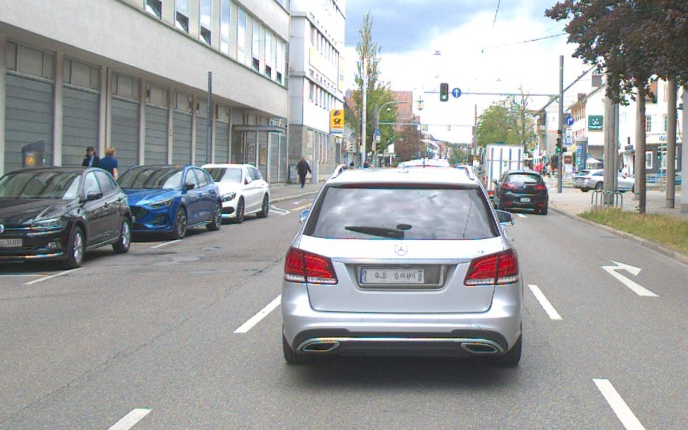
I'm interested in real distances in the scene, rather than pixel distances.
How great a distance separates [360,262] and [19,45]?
62.3 feet

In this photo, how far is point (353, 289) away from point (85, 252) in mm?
9761

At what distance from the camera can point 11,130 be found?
23.8 metres

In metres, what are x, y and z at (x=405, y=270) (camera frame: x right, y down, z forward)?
(0.42, 0.36, 6.99)

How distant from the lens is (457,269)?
22.8ft

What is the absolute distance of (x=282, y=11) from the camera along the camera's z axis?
54480 mm

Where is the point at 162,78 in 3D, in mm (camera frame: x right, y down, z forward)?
(-5627, -4063, 32525)

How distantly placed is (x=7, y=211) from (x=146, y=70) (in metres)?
15.9

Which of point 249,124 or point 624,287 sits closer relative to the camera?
point 624,287

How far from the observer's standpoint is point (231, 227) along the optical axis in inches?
974

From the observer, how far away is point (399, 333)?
686cm

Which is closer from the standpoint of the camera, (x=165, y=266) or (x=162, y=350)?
(x=162, y=350)

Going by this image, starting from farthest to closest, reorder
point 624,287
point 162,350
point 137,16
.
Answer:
point 137,16, point 624,287, point 162,350

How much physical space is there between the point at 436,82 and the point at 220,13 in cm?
2208

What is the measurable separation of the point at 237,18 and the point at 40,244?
30.0m

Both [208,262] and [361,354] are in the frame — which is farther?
[208,262]

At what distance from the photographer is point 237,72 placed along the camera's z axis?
4314 cm

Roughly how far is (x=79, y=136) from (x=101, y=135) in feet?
5.98

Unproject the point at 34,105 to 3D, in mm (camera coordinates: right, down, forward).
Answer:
(-7257, -2477, 24956)

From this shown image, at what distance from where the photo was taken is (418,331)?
6.81 m

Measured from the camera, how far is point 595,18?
103 feet

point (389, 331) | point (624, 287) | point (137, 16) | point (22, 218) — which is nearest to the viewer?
point (389, 331)

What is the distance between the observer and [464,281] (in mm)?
6935
